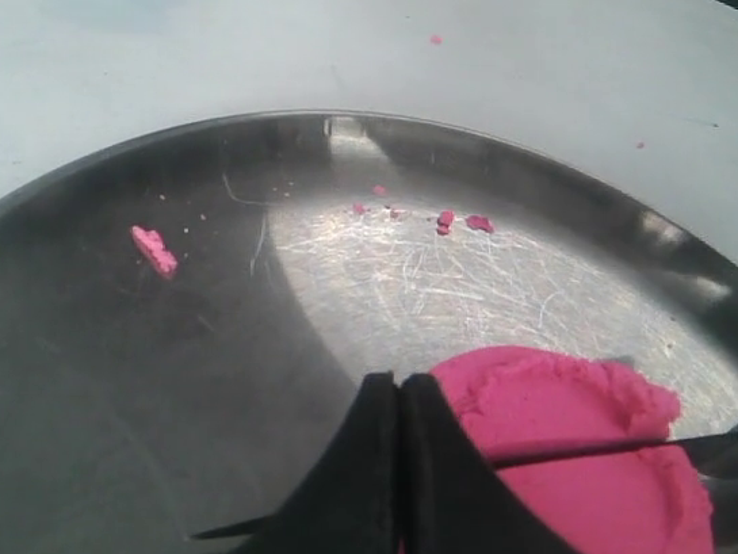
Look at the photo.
the point at [99, 42] vs the black knife near [584, 447], which is further away

The point at [99, 42].

What's the distance to the point at [581, 522] from the camera position? No need to be exact.

Approximately 123 mm.

The plate near [122, 386] is how far from the camera? No need to be exact.

Approximately 145 mm.

